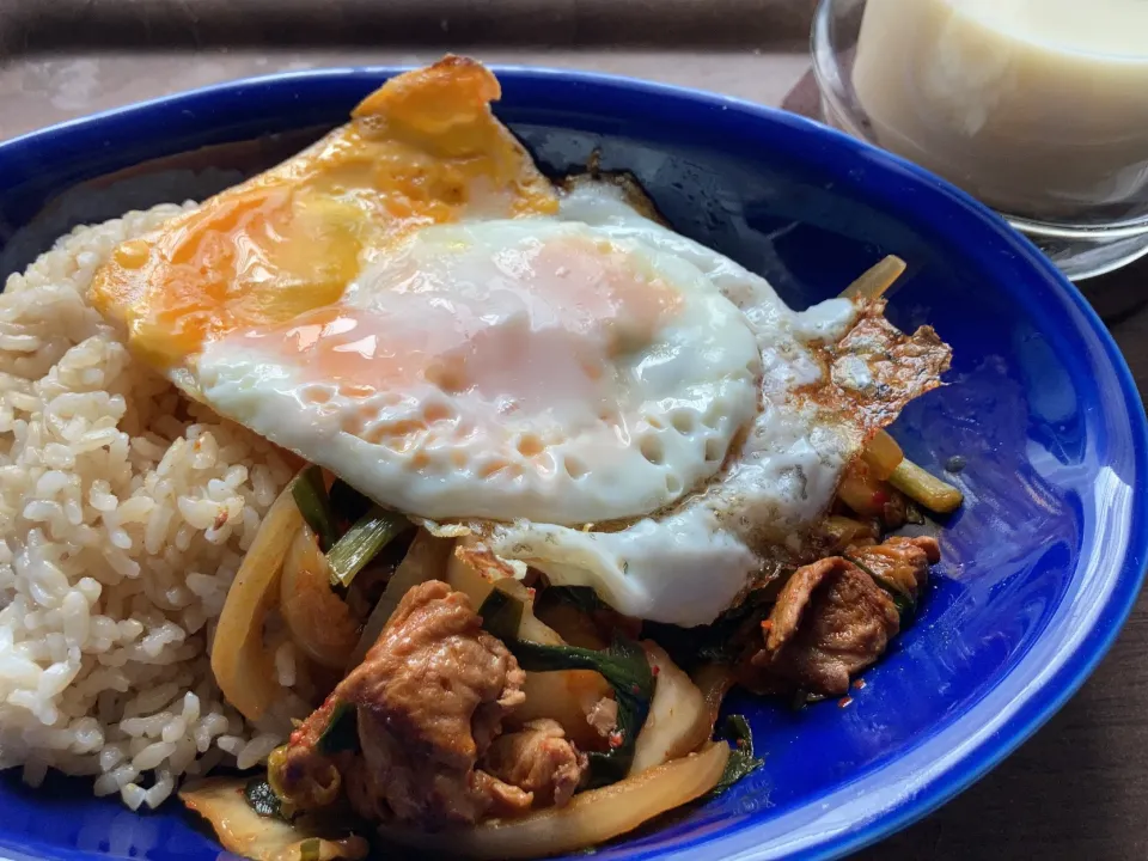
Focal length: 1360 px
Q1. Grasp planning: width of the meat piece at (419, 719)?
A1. 3.0 cm

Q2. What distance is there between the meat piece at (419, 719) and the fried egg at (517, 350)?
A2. 6.4 cm

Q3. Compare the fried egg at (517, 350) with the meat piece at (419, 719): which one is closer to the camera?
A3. the meat piece

